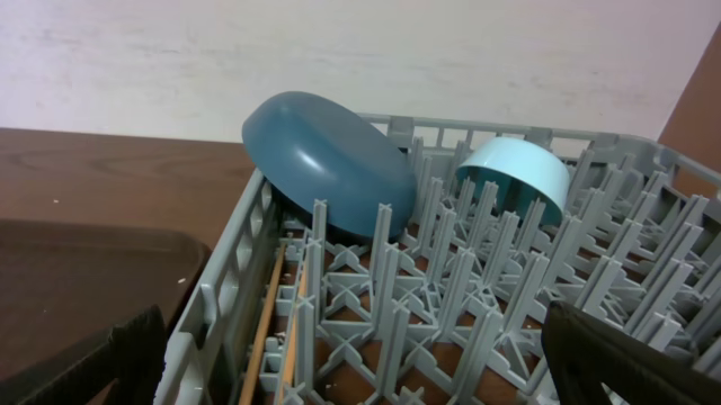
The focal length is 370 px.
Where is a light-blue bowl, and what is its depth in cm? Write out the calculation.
Pixel: (509, 162)
Edges: (469, 156), (565, 197)
Size in the image = √((565 − 469)² + (197 − 156)²) = 104 px
Physical size ≈ 9.9 cm
Depth = focal length × physical size / size in the image = 370 × 9.9 / 104 = 35.2 cm
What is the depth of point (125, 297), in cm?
30.6
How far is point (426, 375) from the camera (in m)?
0.26
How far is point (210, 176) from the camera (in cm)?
50.1
